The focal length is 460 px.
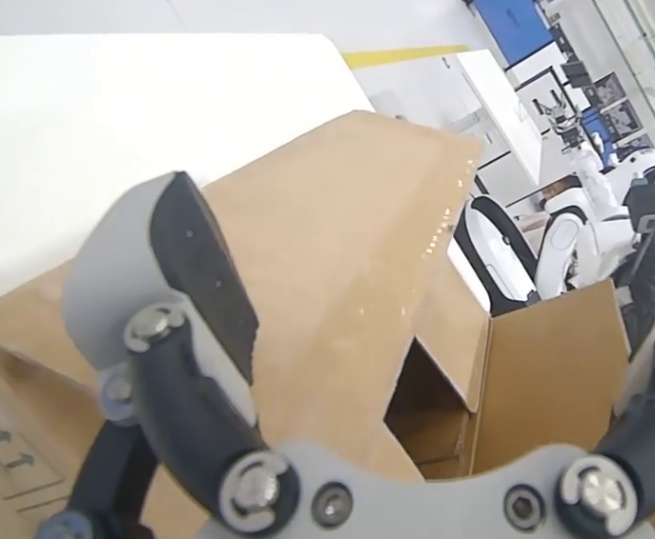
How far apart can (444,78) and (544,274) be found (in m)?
2.367

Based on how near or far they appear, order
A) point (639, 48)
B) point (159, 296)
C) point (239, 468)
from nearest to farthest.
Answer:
point (239, 468) < point (159, 296) < point (639, 48)

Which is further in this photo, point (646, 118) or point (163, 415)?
point (646, 118)

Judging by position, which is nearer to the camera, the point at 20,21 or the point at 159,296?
the point at 159,296

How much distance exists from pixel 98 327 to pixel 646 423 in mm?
96

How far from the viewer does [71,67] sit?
0.390 meters

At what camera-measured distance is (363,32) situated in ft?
9.039

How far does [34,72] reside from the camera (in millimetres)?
364

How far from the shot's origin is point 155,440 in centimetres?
8.1

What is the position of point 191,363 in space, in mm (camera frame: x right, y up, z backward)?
(-22, -15, -85)

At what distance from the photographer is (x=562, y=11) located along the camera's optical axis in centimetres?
544.7

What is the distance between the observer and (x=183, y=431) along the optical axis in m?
0.079

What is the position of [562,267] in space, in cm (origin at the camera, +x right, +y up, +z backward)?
(108.6, -0.9, -200.8)

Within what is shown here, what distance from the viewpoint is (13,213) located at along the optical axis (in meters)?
0.327

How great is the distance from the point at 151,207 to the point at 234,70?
1.653 ft

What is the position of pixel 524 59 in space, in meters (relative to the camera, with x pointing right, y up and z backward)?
(2.718, 2.922, -5.679)

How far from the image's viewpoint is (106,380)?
0.320 ft

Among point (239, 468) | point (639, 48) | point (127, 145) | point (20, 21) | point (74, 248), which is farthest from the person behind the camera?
point (639, 48)

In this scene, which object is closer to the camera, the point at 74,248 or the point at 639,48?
the point at 74,248

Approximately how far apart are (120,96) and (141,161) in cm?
6.5

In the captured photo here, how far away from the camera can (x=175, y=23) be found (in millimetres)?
1503

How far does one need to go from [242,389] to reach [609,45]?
7.152 metres

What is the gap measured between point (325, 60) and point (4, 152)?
1.733 feet
